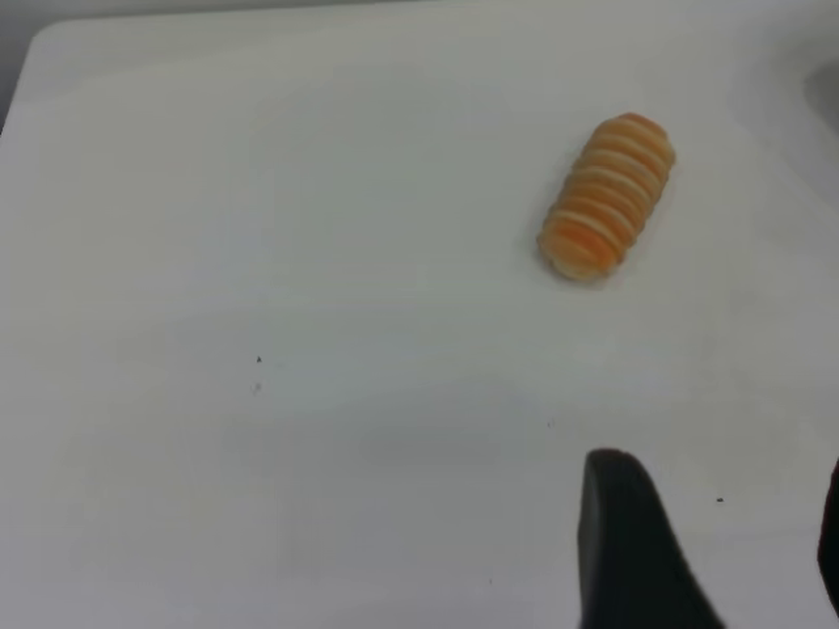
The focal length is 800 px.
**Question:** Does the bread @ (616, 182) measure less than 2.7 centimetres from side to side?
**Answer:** no

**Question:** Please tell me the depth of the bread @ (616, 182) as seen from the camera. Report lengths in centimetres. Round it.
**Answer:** 55 centimetres or so.

